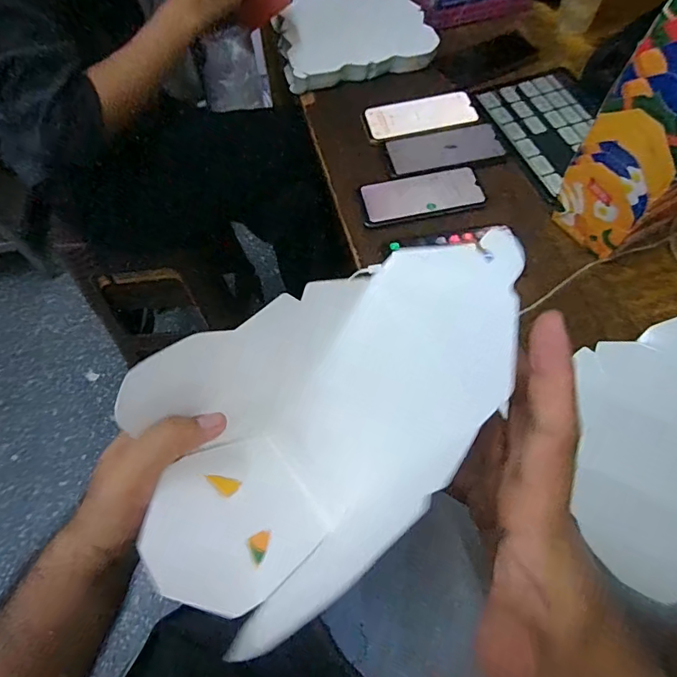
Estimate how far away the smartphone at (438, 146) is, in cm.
64.4
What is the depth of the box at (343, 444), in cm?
26.9
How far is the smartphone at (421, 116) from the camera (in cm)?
68.0
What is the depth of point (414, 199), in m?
0.60
